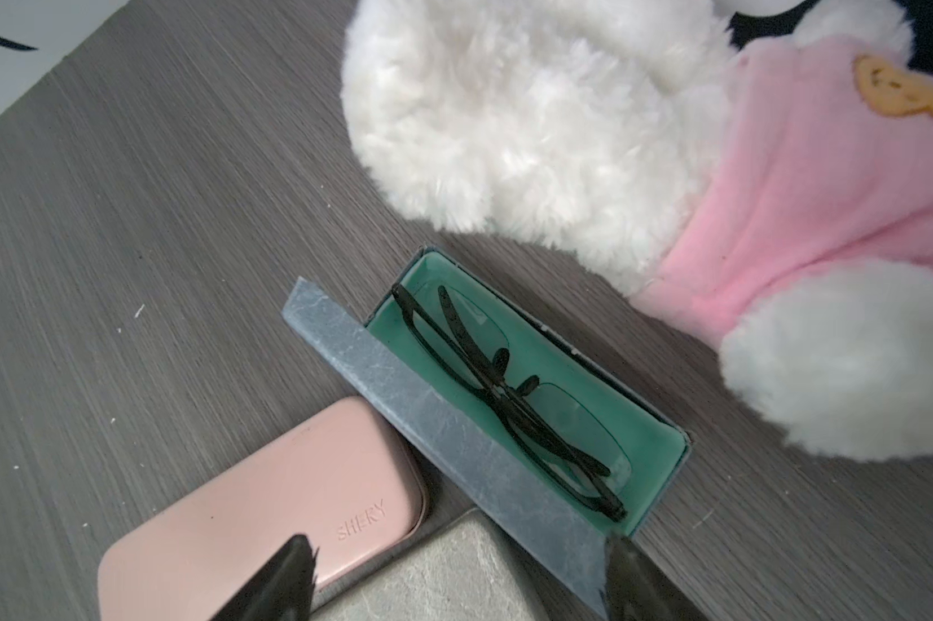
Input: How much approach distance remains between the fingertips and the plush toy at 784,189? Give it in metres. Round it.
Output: 0.05 m more.
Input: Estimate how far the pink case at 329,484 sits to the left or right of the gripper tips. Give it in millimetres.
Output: Around 66 mm left.
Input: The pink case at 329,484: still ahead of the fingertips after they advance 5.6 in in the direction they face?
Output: no
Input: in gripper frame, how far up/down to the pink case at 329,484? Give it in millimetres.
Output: Move 48 mm down.
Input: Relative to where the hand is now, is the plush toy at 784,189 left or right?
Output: Hmm, right.
